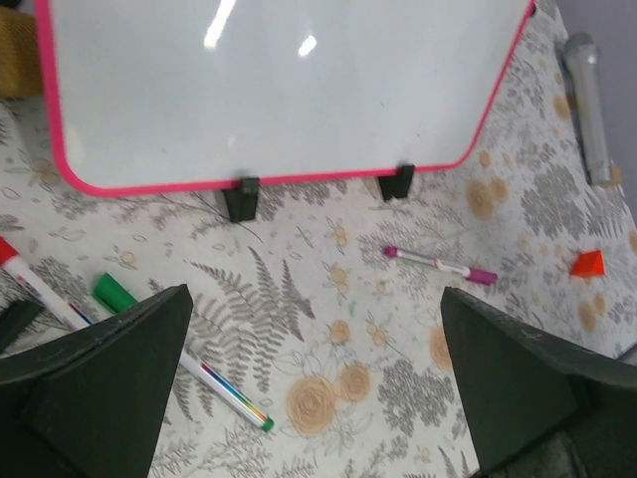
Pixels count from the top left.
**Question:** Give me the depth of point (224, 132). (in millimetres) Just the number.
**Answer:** 261

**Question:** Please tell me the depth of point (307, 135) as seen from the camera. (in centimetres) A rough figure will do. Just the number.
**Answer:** 30

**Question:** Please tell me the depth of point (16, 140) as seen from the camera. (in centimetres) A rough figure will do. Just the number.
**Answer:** 24

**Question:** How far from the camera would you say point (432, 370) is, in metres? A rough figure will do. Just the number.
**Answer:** 0.37

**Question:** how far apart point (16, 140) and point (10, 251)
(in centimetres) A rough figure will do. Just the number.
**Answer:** 7

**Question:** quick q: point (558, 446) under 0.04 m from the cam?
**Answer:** No.

